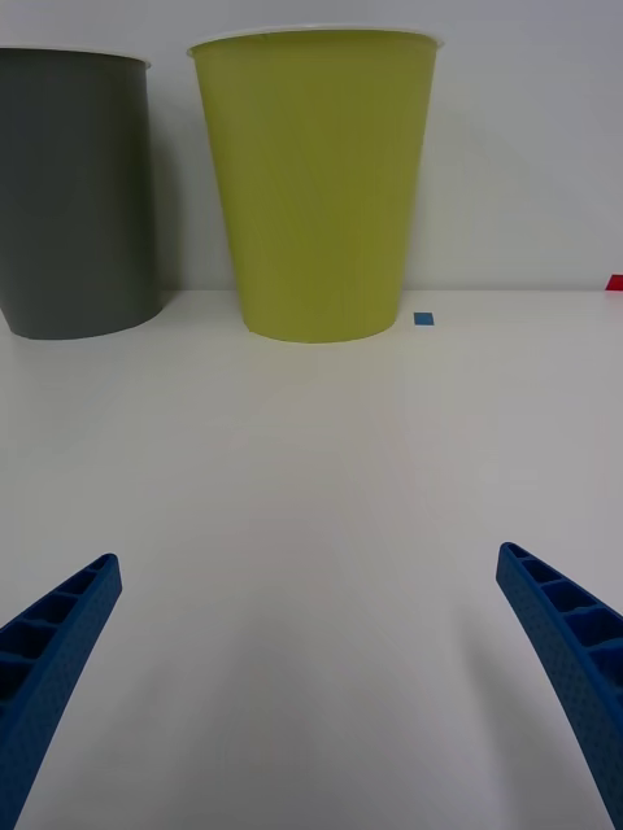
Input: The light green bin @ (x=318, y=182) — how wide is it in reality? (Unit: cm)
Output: I'd put it at 17.0 cm.
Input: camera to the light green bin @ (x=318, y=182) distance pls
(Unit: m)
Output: Looks like 0.389 m.
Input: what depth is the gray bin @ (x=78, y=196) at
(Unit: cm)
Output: Approximately 43.7 cm.
